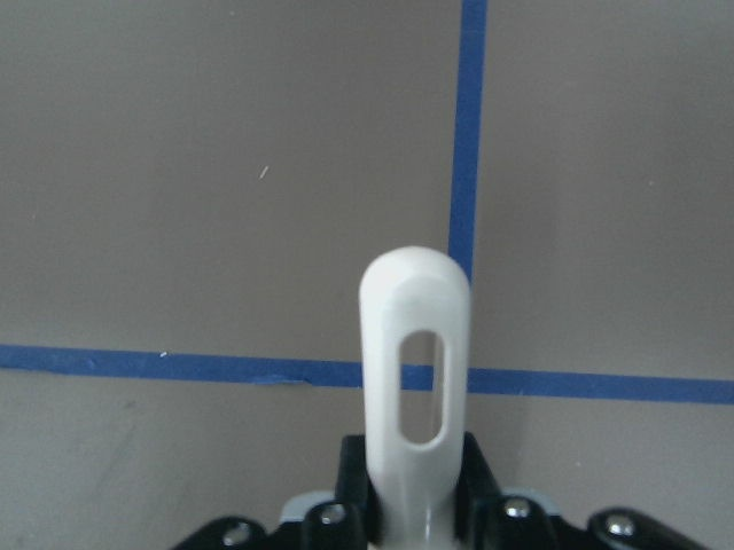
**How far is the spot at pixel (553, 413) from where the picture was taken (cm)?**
About 20.7 centimeters.

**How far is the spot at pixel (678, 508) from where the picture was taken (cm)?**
About 21.2 centimeters.

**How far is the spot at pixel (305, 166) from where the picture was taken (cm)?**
About 19.9 centimeters.

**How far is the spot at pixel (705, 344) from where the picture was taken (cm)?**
About 21.2 centimeters.

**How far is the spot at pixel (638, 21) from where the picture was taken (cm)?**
About 20.8 centimeters.

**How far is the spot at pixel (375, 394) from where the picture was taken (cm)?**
About 12.9 centimeters.

